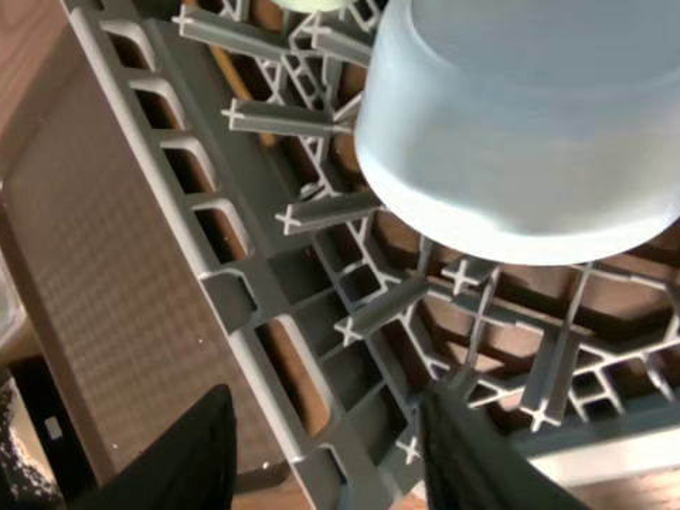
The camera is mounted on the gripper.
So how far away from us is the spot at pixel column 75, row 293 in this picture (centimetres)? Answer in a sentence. From where the picture was taken, the spot at pixel column 75, row 293 is about 46.0 cm away.
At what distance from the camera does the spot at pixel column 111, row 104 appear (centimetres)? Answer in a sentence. The range from the camera to the spot at pixel column 111, row 104 is 23.2 cm.
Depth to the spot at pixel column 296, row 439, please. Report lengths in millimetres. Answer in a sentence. Relative to the camera, the spot at pixel column 296, row 439 sits at a depth of 213 mm.
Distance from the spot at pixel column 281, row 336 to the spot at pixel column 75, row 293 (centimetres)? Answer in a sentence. The spot at pixel column 281, row 336 lies at a distance from the spot at pixel column 75, row 293 of about 32.9 cm.
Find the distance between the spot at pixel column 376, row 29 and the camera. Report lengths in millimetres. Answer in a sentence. In camera coordinates, the spot at pixel column 376, row 29 has a depth of 244 mm.
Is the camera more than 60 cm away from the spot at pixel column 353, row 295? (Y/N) N
